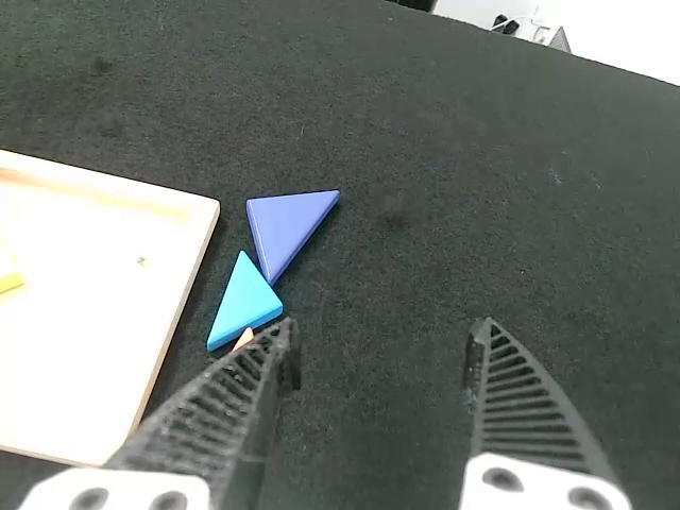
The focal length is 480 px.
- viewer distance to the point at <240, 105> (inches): 10.7
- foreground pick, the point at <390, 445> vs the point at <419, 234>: point at <390, 445>
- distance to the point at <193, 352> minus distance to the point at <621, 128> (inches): -5.1
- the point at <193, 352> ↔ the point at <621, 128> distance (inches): 11.8
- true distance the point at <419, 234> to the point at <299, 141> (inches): 3.3
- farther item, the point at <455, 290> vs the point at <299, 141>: point at <299, 141>
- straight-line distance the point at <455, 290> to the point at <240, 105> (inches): 6.1
